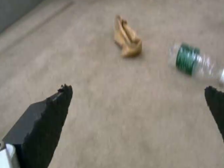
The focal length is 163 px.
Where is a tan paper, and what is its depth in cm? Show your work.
Location: (127, 38)
Edges: (116, 15), (135, 56)
Apparent span = √((135 - 116)² + (56 - 15)²) = 45 px
Physical span ≈ 16.9 cm
Depth = focal length × physical span / apparent span = 163 × 16.9 / 45 = 61.2 cm
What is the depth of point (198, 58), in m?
0.467
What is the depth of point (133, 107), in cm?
44.6
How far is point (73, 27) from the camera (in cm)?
79.1
